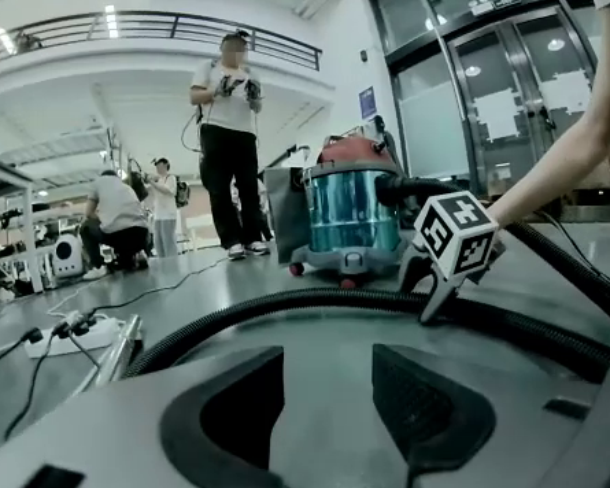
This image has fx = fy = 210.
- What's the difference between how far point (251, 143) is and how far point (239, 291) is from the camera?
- Point (251, 143) is 785 mm farther back.
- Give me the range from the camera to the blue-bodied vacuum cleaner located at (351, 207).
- I'd say 555 mm.
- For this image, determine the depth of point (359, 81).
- Roughly 2746 mm.
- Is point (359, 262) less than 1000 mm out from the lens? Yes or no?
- Yes
